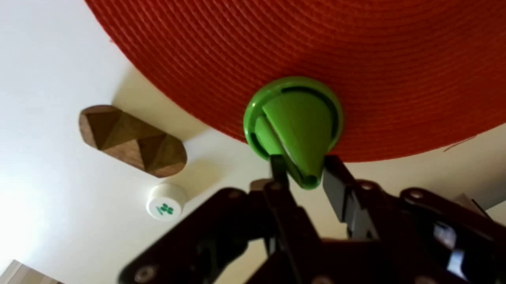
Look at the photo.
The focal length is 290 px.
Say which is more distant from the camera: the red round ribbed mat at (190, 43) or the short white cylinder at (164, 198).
the short white cylinder
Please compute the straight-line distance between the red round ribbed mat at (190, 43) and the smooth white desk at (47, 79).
10.1 cm
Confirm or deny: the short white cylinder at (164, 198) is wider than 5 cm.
no
